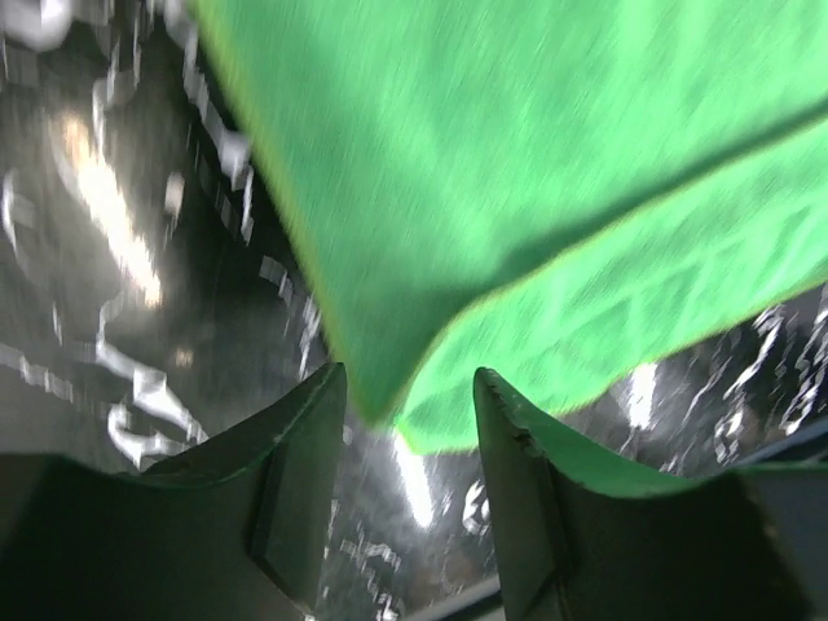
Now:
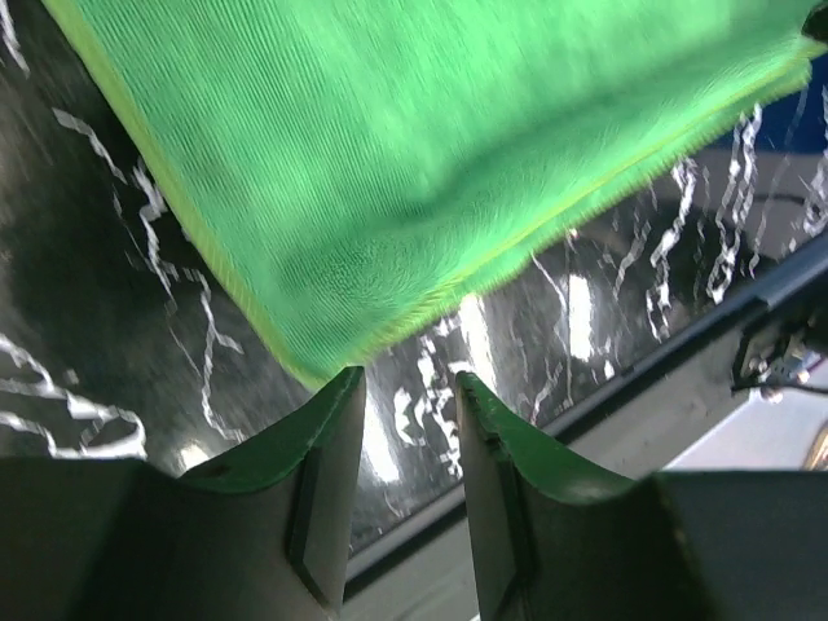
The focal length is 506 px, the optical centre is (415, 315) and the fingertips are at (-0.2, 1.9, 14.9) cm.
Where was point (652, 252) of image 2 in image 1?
[728, 388]
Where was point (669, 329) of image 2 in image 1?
[734, 454]
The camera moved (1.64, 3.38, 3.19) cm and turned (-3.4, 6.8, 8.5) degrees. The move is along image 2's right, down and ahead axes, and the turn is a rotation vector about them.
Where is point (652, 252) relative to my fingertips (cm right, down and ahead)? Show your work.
Same point in image 1: (728, 388)
Lens distortion: small
Without the rotation = (728, 388) rotated by (3.4, -6.8, -8.5) degrees = (654, 314)
Parallax in y = 314 - 252 = 62 px
Pixels from centre = 314 - 315 = -1 px
Depth = (focal length · move down - pixels from centre · move ahead) / parallax = (506 · 3.38 - (-1) · 3.19) / 62 = (1710.28 - (-3.19)) / 62 = 1713.47 / 62 = 27.6 cm
Right of the camera = (x - centre x) · depth / focal length = (652 - 415) · 27.6 / 506 = 12.9 cm
Down from the camera = (y - centre y) · depth / focal length = (252 - 315) · 27.6 / 506 = -3.4 cm
Offset = (right, down, depth) - fingertips = (12.9, -3.4, 27.6) - (-0.2, 1.9, 14.9) = (13.1, -5.3, 12.7) cm
If I closed now, would that point be between the fingertips? no
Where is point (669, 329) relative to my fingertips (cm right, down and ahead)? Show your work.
Same point in image 1: (734, 454)
Lens distortion: small
Without the rotation = (734, 454) rotated by (3.4, -6.8, -8.5) degrees = (666, 374)
Parallax in y = 374 - 329 = 45 px
Pixels from centre = 374 - 315 = 59 px
Depth = (focal length · move down - pixels from centre · move ahead) / parallax = (506 · 3.38 - 59 · 3.19) / 45 = (1710.28 - 188.21) / 45 = 1522.07 / 45 = 33.8 cm
Right of the camera = (x - centre x) · depth / focal length = (669 - 415) · 33.8 / 506 = 17.0 cm
Down from the camera = (y - centre y) · depth / focal length = (329 - 315) · 33.8 / 506 = 0.9 cm
Offset = (right, down, depth) - fingertips = (17.0, 0.9, 33.8) - (-0.2, 1.9, 14.9) = (17.2, -1.0, 18.9) cm
If I closed now, would that point be between the fingertips? no
